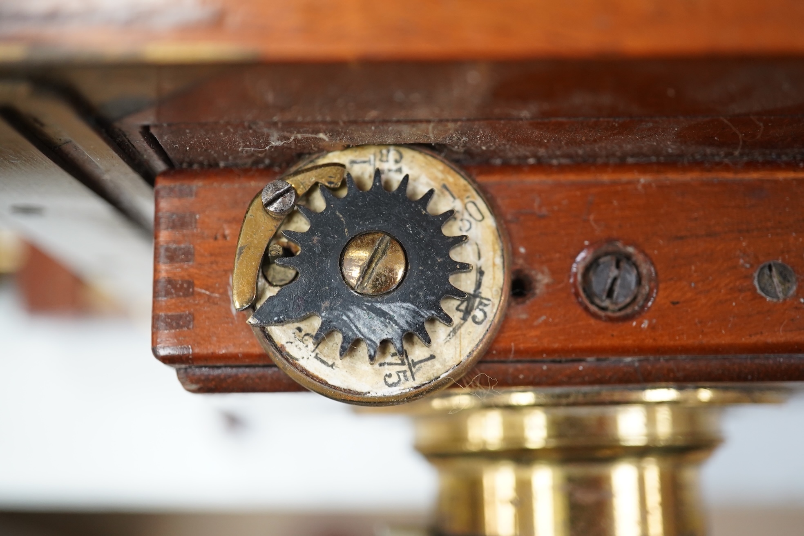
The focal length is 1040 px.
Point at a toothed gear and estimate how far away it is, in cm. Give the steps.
Position in the image: (353, 304)
Edges: (250, 320), (462, 235)
Span in pixels = √((462 - 250)² + (320 - 235)²) = 228 px
Physical span ≈ 2.6 cm
Distance from the camera = focal length · physical span / span in pixels = 1040 · 2.6 / 228 = 11.9 cm
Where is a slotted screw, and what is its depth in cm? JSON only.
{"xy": [373, 264], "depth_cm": 11.7}
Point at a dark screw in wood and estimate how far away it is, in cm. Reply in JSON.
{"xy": [611, 282], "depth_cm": 12.4}
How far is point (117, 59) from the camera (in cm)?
10.0
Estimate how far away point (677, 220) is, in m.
0.125
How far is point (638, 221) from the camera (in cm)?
12.5
